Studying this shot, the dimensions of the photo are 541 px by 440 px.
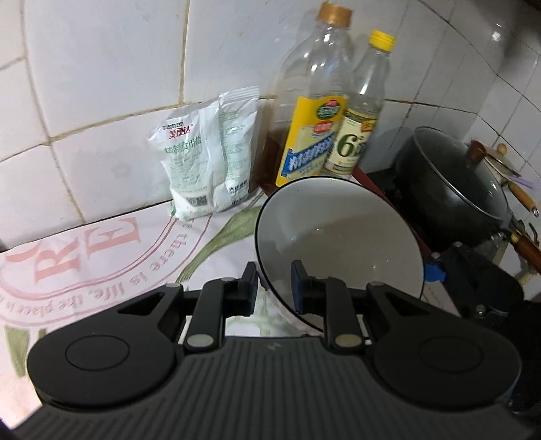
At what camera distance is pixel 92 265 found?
232mm

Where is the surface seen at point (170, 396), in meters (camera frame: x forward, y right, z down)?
(0.039, -0.021, 0.039)

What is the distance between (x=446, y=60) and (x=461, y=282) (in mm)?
500

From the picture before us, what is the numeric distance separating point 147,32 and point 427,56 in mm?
459

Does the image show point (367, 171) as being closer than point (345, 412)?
No

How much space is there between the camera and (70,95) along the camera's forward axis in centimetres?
15.6

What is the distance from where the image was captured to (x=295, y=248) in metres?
0.187

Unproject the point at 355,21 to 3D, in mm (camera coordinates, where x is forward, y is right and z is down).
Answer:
(240, 105, -236)

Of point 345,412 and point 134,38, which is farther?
point 134,38

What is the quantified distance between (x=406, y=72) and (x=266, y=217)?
396 mm

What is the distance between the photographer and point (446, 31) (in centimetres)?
30.6

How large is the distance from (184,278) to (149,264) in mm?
44

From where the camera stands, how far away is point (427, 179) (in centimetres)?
34.4

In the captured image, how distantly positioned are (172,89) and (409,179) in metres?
0.378

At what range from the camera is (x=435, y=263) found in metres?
0.161

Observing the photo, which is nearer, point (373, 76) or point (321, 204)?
point (321, 204)

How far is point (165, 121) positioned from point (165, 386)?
221 millimetres

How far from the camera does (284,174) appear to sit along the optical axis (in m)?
0.312

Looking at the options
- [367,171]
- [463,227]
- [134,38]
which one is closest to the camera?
[134,38]

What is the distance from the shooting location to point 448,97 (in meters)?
0.492

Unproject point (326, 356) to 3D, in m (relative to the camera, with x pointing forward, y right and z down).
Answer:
(0.054, 0.013, 0.036)

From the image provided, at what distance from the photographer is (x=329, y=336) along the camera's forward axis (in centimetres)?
6.1

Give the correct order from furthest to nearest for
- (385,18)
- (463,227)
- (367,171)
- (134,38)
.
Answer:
(367,171), (463,227), (385,18), (134,38)
